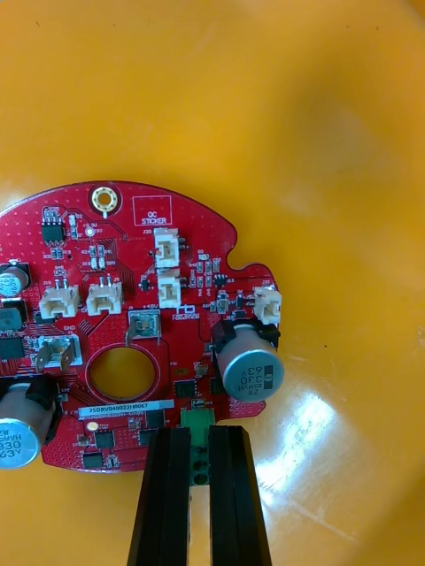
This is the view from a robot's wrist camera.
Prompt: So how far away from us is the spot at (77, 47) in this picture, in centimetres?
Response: around 9.2 cm

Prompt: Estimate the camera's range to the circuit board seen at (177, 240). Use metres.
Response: around 0.087 m

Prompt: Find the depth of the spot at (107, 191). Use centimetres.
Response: around 8.3 cm

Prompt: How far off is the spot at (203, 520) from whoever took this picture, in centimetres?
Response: around 11.9 cm

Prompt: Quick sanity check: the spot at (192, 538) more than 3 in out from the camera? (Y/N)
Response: Y

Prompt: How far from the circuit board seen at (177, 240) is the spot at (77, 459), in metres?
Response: around 0.075 m

